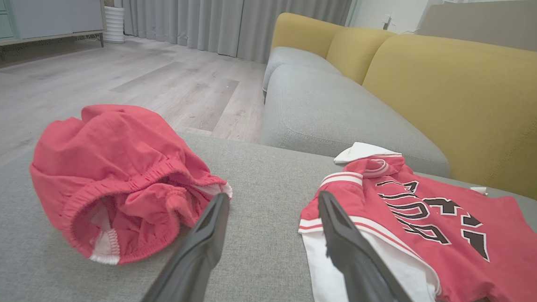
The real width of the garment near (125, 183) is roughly 133 mm.
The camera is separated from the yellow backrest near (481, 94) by 674 mm.
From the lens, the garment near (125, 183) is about 192 mm away.
